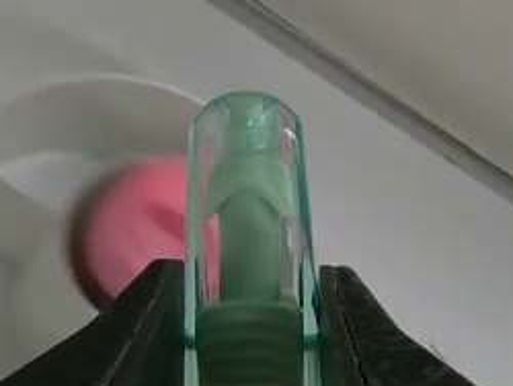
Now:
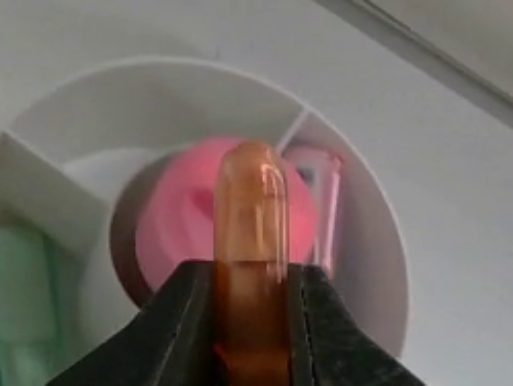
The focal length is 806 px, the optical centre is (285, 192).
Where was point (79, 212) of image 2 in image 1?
[25, 228]
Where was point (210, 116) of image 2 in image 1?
[136, 127]
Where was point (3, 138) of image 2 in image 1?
out of view
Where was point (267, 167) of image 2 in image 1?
moved
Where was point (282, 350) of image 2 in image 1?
moved
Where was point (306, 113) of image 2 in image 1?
hidden
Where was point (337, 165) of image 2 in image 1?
hidden
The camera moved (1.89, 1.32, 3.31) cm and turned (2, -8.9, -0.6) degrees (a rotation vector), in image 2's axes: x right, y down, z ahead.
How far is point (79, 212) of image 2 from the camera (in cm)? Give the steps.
Match in image 1: (25, 228)
Lens distortion: small
Without the rotation = (25, 228) rotated by (-2, 8.9, 0.6) degrees = (157, 252)
Disparity in x = 157 - 79 = 78 px
Pixels from centre = 157 - 285 = -128 px
Depth = (focal length * move right - pixels from centre * move ahead) / disparity = (806 * 1.89 - (-128) * 3.31) / 78 = (1523.34 - (-423.68)) / 78 = 1947.02 / 78 = 25.0 cm
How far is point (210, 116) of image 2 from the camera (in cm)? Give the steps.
Match in image 1: (136, 127)
Lens distortion: small
Without the rotation = (136, 127) rotated by (-2, 8.9, 0.6) degrees = (264, 155)
Disparity in x = 264 - 210 = 54 px
Pixels from centre = 264 - 285 = -21 px
Depth = (focal length * move right - pixels from centre * move ahead) / disparity = (806 * 1.89 - (-21) * 3.31) / 54 = (1523.34 - (-69.51)) / 54 = 1592.85 / 54 = 29.5 cm
